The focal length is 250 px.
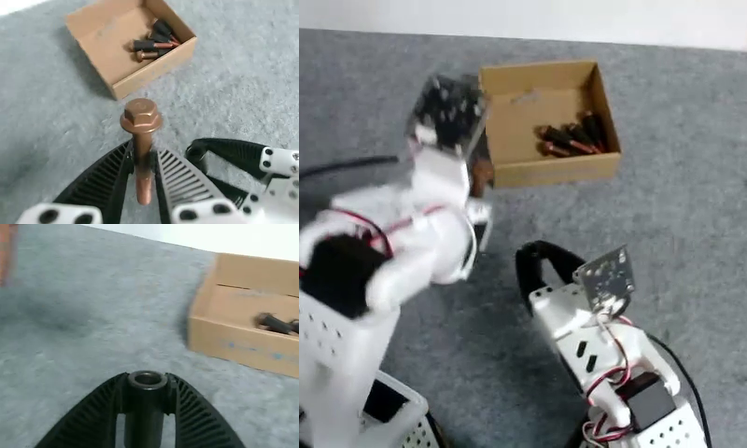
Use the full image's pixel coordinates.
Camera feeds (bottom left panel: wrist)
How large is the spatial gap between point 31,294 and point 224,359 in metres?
0.302

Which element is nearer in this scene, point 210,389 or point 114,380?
point 114,380

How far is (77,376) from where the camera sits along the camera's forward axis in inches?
10.57

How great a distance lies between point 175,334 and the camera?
1.000 ft

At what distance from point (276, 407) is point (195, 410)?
0.161 meters

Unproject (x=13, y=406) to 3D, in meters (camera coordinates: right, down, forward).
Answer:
(-0.129, 0.067, 0.249)

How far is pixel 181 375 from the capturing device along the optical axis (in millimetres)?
259

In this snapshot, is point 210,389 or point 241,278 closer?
point 210,389

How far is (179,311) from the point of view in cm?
33.7

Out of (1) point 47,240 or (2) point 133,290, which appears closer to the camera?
(2) point 133,290

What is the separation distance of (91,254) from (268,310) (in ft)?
1.095

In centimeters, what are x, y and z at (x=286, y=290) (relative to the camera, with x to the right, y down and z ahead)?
(18.6, -6.2, 33.9)

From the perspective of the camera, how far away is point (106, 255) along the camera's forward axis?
480mm

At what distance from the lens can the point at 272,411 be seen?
0.221 meters

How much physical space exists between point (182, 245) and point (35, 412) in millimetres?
396

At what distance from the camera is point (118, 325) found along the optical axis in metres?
0.324

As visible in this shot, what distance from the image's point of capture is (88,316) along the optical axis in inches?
13.50
